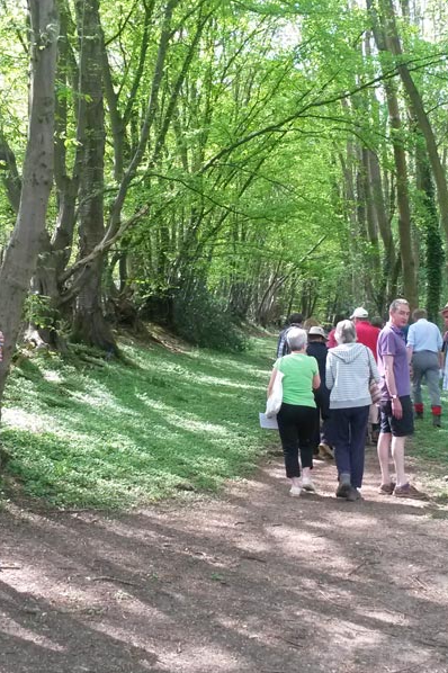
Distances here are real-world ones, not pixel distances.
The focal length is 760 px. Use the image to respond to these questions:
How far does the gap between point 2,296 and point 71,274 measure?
801 cm

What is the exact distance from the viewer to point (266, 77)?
17.7 metres

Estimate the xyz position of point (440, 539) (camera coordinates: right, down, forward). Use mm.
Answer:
(2003, 1879, 6931)

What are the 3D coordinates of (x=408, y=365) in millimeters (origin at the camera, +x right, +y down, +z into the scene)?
(2145, 336, 8809)

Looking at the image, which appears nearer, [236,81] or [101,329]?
[101,329]

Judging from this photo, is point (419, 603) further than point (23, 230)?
No

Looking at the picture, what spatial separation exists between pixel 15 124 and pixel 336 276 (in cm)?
2384

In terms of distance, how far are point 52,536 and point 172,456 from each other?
11.5 ft

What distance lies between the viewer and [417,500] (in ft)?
27.6

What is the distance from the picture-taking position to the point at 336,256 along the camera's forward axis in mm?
31371

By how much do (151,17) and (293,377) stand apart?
23.2ft

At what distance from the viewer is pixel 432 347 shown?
13.8 meters

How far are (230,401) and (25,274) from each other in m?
9.01

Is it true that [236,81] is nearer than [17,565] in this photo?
No

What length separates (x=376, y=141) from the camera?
15.3 meters

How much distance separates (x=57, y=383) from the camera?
13.1m

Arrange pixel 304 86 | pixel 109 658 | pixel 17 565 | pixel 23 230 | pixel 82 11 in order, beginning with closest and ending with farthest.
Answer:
pixel 109 658, pixel 17 565, pixel 23 230, pixel 82 11, pixel 304 86

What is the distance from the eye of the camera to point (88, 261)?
13.2m

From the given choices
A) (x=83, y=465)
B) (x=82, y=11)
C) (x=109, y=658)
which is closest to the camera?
(x=109, y=658)

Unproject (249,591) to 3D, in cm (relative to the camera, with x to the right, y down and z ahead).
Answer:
(18, 185, 547)

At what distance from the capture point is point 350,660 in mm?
4440

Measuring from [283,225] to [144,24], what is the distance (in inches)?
356

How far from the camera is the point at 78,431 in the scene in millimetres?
9837
